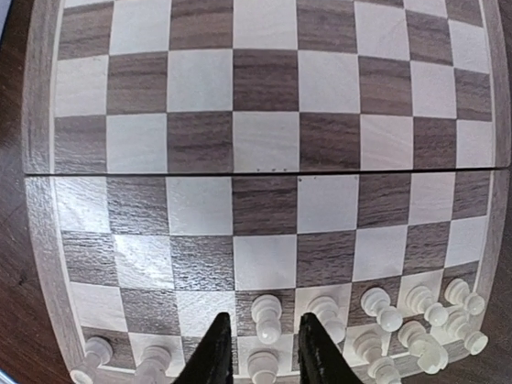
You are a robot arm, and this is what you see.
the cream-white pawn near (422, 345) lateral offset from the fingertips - 88 millimeters to the right
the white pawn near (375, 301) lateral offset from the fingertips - 59 millimeters to the right
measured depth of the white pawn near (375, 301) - 145 millimeters
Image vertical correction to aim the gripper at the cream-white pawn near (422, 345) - down
